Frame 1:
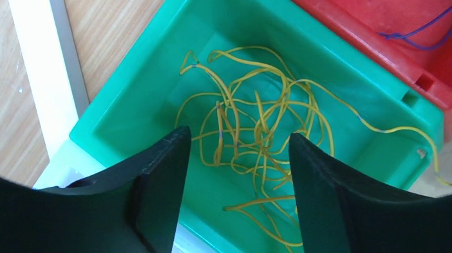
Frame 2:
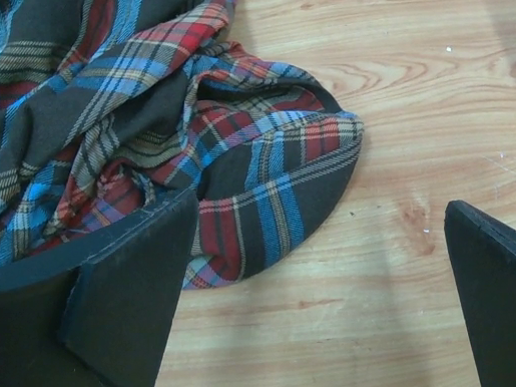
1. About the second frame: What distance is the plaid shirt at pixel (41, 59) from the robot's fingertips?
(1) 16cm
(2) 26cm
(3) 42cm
(1) 16cm
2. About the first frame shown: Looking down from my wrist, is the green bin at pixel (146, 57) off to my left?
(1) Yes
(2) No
(1) Yes
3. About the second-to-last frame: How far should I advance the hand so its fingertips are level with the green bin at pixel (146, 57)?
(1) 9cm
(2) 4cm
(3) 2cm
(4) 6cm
(3) 2cm
